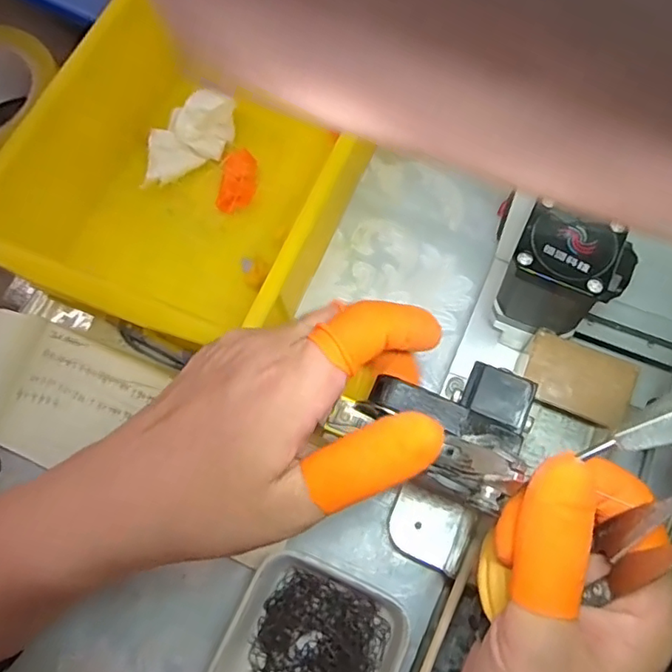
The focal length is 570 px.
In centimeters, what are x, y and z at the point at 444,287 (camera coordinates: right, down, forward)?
(7.0, -3.1, 35.7)

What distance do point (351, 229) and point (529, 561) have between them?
25.5 centimetres

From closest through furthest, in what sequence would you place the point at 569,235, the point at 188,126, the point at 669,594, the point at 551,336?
1. the point at 669,594
2. the point at 569,235
3. the point at 551,336
4. the point at 188,126

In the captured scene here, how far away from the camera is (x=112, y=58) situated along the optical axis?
359mm

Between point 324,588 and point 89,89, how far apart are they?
314 millimetres

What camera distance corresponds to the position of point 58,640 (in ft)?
1.017

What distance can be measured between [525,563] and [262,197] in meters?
0.288

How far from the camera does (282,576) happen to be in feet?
0.977

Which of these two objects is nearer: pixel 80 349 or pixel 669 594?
pixel 669 594

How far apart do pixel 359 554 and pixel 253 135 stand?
27.1cm

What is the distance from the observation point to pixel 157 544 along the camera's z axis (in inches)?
7.15

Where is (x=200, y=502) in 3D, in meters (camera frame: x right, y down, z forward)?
(-0.040, 0.050, 0.176)

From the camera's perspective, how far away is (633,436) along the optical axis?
0.520ft

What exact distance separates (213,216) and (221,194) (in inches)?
0.61

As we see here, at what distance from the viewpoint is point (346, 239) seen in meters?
0.371

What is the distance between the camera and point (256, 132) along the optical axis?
385 millimetres

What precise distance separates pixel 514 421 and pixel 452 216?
20.5 cm

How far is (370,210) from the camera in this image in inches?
14.81

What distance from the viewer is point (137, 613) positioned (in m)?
0.310

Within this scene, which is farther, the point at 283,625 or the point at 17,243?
the point at 17,243

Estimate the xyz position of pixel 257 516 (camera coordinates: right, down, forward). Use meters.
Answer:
(-0.023, 0.055, 0.177)

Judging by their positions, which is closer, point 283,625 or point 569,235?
point 569,235

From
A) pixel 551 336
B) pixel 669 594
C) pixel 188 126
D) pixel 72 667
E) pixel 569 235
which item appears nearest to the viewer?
pixel 669 594
